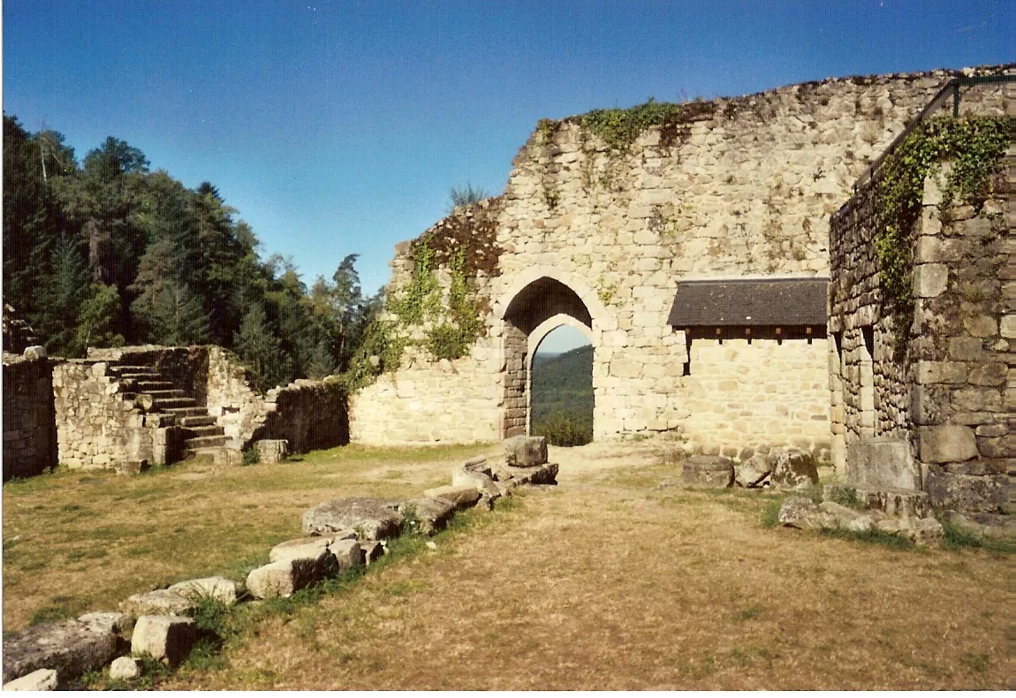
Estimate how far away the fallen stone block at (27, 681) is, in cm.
395.5
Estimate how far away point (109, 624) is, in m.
4.656
